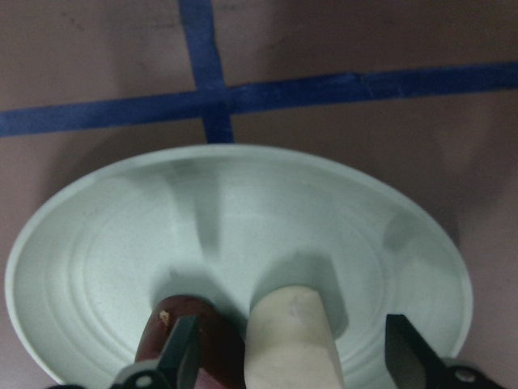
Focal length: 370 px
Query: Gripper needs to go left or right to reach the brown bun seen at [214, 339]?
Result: left
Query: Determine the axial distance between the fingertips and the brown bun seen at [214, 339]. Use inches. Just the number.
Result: 0.4
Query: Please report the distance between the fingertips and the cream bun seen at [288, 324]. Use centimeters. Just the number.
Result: 0.5
